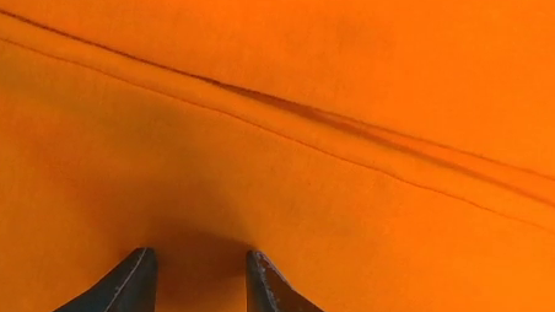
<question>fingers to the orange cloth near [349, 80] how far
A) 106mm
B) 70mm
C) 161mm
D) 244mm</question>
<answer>B</answer>
